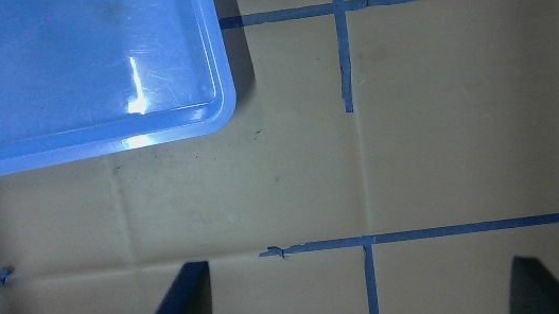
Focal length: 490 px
how far is the blue tray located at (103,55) away from the gripper tips
I need it in cm. Leave out the unit. 39.3
